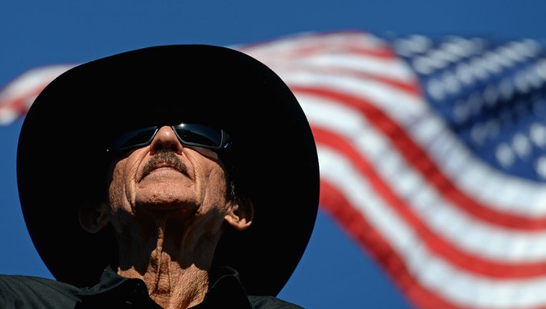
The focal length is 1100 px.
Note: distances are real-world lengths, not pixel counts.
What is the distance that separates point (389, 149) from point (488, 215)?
1022 mm

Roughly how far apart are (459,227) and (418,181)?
24.0 inches

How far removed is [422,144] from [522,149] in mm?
780

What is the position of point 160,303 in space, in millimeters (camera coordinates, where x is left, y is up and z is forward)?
(367, -485, 3578)

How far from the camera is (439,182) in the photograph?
817cm

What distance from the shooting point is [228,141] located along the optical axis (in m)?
3.96

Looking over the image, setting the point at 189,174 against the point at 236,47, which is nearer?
the point at 189,174

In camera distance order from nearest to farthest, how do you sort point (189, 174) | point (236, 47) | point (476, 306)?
point (189, 174), point (476, 306), point (236, 47)

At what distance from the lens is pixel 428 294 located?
781 centimetres

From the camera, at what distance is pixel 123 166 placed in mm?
3744

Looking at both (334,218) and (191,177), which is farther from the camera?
(334,218)

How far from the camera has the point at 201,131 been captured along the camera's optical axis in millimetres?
3809

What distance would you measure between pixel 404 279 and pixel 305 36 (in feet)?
10.9

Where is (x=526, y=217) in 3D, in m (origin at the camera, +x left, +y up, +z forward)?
(-1.83, -0.45, 7.93)

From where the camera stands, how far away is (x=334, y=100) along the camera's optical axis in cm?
842

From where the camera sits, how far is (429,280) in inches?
307

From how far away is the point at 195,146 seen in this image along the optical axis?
377 cm

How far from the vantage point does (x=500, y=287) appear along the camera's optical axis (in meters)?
7.59

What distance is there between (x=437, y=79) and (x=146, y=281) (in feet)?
18.7

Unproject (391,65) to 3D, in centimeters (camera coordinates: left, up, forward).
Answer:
(-96, 72, 889)

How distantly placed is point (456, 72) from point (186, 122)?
215 inches

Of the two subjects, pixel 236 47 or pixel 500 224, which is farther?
pixel 236 47

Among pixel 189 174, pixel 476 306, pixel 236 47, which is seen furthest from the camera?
pixel 236 47
